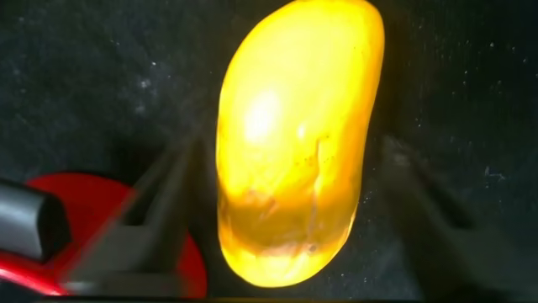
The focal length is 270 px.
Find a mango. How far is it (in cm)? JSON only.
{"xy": [294, 135], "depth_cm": 8.1}
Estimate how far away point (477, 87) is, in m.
0.113
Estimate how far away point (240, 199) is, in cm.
9.2
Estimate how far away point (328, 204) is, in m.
0.089
